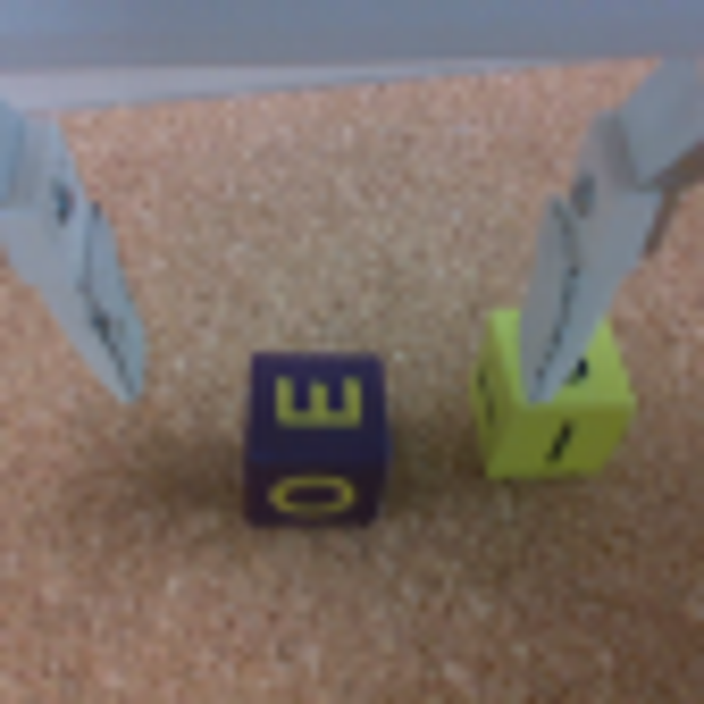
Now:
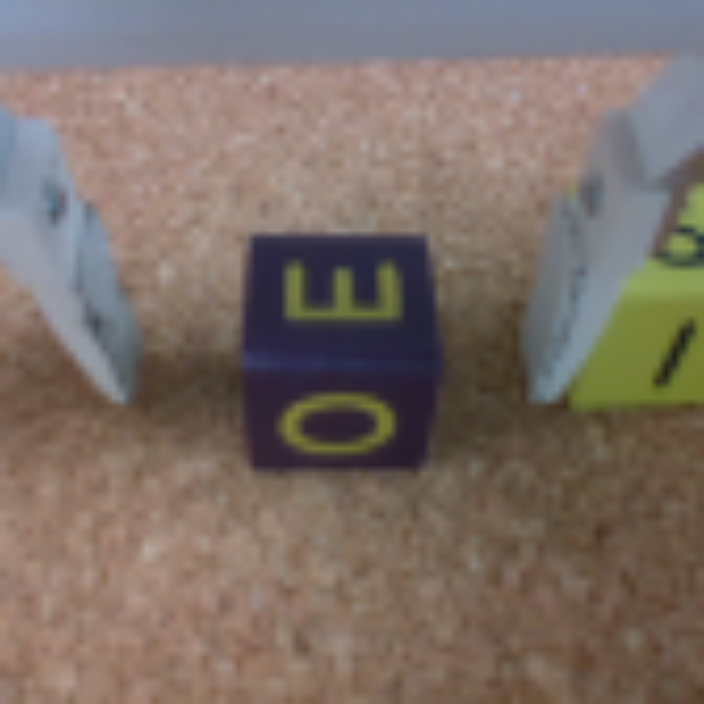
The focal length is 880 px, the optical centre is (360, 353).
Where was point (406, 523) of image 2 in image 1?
[361, 565]
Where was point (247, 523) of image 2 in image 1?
[245, 566]
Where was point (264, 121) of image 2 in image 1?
[256, 232]
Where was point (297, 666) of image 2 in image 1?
[280, 669]
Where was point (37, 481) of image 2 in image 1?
[86, 533]
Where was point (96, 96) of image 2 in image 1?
[120, 210]
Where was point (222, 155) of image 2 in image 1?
[221, 264]
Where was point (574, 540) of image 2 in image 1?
[483, 578]
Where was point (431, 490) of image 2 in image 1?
[380, 540]
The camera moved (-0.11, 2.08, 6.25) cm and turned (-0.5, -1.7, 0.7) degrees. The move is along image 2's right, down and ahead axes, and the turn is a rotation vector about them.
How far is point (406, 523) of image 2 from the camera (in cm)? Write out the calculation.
Same point in image 1: (361, 565)
Lens distortion: small
Corrected for the turn = (361, 565) rotated by (0.5, 1.7, -0.7) degrees = (390, 557)
Parallax in y = 557 − 523 = 34 px
Pixels from centre = 557 − 353 = 204 px
Depth = (focal length × move down − pixels from centre × move ahead) ÷ parallax = (880 × 2.08 − 204 × 6.25) ÷ 34 = (1830.4 − 1275) ÷ 34 = 555.4 ÷ 34 = 16.3 cm
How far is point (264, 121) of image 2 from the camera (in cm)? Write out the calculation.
Same point in image 1: (256, 232)
Lens distortion: small
Corrected for the turn = (256, 232) rotated by (0.5, 1.7, -0.7) degrees = (281, 226)
Parallax in y = 226 − 121 = 105 px
Pixels from centre = 226 − 353 = -127 px
Depth = (focal length × move down − pixels from centre × move ahead) ÷ parallax = (880 × 2.08 − (-127) × 6.25) ÷ 105 = (1830.4 − (-793.75)) ÷ 105 = 2624.15 ÷ 105 = 25.0 cm
